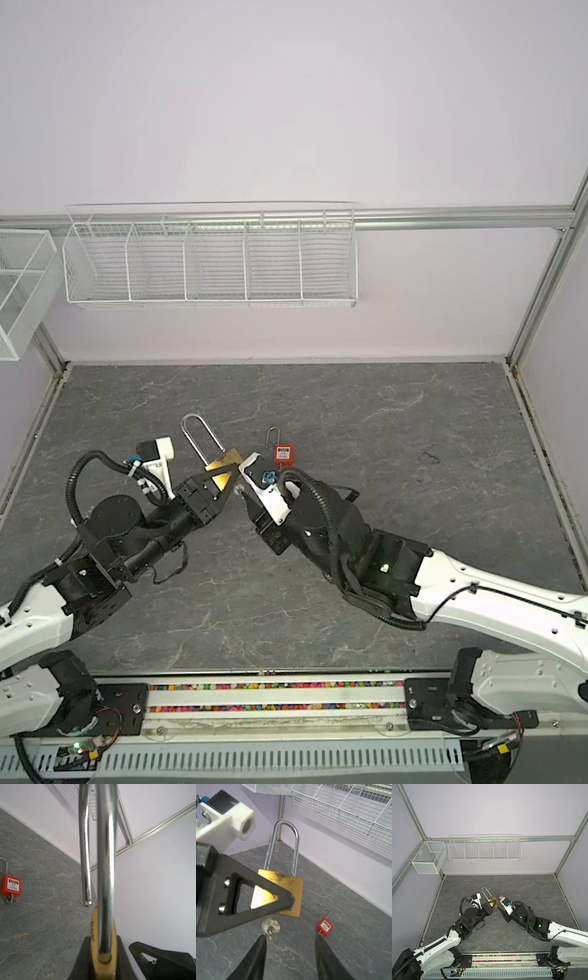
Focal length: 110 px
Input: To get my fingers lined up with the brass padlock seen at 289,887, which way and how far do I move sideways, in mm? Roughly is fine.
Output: 1 mm to the right.
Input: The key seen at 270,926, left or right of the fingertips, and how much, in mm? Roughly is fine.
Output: 20 mm to the left.
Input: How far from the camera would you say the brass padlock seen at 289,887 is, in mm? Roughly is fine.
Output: 128 mm.
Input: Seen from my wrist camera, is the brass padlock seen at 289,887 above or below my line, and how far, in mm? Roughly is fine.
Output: 21 mm up.
